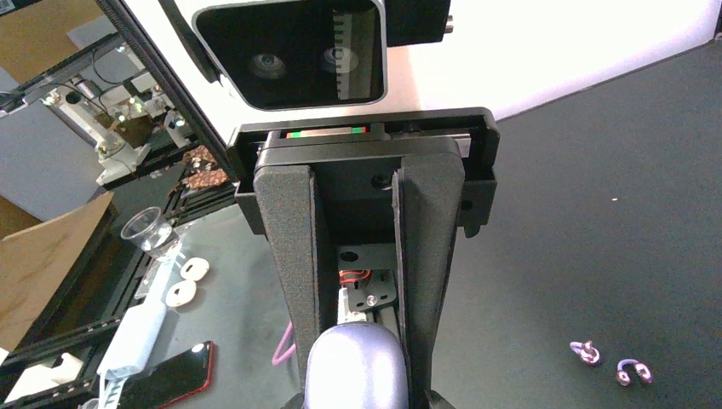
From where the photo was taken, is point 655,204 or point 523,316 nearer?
point 523,316

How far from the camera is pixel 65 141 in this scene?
10.069 ft

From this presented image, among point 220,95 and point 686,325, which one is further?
point 220,95

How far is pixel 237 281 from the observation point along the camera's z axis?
654 millimetres

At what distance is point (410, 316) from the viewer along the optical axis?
11.2cm

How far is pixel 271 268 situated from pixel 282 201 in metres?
0.56

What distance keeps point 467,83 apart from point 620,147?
0.991 ft

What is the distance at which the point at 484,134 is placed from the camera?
13.0 centimetres

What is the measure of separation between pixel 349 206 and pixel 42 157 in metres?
3.75

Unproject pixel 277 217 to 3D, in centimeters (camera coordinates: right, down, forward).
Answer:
(-2.5, 0.4, 11.5)

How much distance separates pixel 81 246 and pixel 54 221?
749 mm

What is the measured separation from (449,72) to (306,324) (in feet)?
2.31

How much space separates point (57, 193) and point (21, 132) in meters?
0.51

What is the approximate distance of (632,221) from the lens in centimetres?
46.0

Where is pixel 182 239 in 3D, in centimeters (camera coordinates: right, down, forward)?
(-39.4, 7.5, 83.2)

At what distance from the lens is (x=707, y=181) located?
18.14 inches

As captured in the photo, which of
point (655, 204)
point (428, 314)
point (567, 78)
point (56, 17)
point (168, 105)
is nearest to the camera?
point (428, 314)

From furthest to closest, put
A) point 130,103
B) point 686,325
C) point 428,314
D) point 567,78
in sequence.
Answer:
1. point 130,103
2. point 567,78
3. point 686,325
4. point 428,314

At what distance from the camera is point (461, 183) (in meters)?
0.11

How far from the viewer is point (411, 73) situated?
0.72 m

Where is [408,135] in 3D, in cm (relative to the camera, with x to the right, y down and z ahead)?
(1.8, -2.5, 13.1)

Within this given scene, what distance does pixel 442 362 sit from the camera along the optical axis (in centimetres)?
42.1
